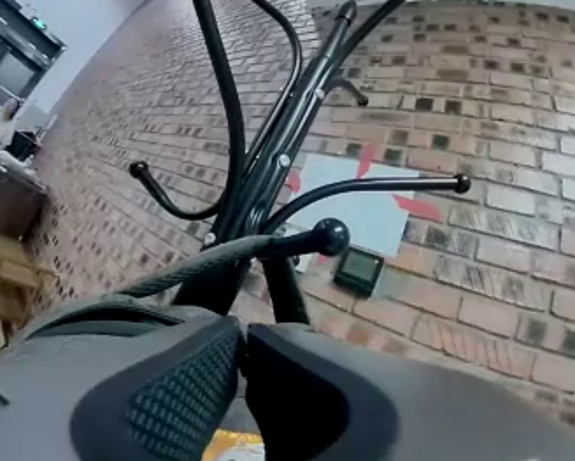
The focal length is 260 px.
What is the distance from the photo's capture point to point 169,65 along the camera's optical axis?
1.399 meters

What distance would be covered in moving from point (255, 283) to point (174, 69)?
1444 millimetres

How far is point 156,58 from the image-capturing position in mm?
1565

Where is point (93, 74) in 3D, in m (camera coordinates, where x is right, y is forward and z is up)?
(-2.374, 2.373, 1.876)

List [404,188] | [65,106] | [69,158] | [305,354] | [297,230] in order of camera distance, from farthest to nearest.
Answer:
[65,106]
[69,158]
[297,230]
[404,188]
[305,354]

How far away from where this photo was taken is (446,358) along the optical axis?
1.501 ft

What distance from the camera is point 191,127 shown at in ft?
3.325

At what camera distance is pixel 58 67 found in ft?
8.956

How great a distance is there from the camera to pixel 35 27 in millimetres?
2231

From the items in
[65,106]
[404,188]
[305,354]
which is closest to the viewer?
[305,354]

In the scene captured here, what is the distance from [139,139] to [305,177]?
98.4 cm

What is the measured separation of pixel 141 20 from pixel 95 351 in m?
4.233

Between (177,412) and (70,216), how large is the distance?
1.629 meters

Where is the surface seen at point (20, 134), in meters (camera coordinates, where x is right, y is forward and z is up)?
(-2.984, 1.951, 0.978)

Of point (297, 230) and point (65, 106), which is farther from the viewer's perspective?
point (65, 106)

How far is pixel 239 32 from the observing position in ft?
3.882

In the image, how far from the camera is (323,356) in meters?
0.087

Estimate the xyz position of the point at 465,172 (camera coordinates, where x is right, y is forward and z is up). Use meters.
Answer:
(0.409, 0.548, 0.118)

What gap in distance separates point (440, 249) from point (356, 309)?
0.212 metres

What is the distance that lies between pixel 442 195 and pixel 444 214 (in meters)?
0.046

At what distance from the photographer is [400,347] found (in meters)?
0.497

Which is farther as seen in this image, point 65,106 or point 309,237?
point 65,106

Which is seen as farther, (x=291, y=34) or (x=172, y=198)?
(x=172, y=198)
